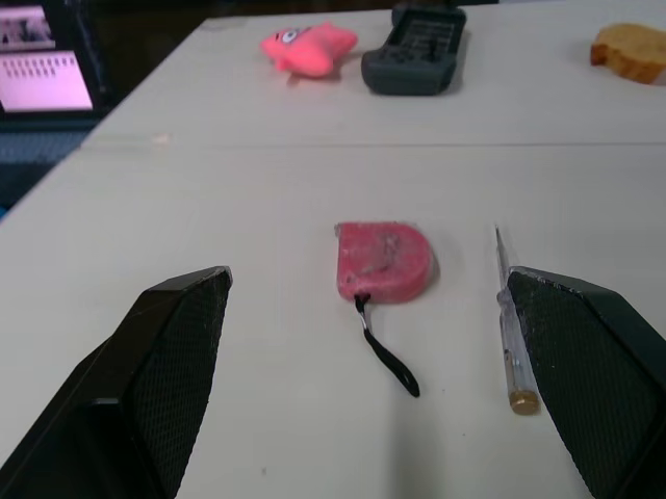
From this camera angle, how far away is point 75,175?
1.250 feet

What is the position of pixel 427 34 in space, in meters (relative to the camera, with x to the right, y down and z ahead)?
(0.109, -0.253, 0.479)

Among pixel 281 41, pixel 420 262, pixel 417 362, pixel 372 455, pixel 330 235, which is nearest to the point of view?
pixel 372 455

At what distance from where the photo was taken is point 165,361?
6.6cm

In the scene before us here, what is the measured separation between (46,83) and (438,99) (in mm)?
842

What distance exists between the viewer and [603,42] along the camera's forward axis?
44.8 centimetres

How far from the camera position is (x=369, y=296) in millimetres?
239

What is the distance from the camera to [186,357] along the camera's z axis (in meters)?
0.074

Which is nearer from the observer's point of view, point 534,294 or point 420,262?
point 534,294

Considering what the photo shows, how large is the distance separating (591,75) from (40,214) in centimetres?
56.7

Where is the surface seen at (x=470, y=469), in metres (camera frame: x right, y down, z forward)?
(0.058, 0.094, 0.172)

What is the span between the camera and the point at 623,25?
472 mm

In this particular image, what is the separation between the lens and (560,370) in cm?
7.9

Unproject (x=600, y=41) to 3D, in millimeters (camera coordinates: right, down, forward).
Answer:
(295, -231, 448)

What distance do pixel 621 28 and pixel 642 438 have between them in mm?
574

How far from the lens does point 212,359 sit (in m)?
0.091

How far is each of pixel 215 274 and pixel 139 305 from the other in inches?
0.92

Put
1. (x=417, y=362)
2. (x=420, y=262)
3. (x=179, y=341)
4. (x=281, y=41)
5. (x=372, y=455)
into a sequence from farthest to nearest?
(x=281, y=41) → (x=420, y=262) → (x=417, y=362) → (x=372, y=455) → (x=179, y=341)

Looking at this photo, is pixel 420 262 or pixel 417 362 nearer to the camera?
pixel 417 362

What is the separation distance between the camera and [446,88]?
0.448m

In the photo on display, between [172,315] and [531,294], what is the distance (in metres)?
0.076

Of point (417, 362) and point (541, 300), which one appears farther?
point (417, 362)

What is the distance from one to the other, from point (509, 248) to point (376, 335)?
0.110m
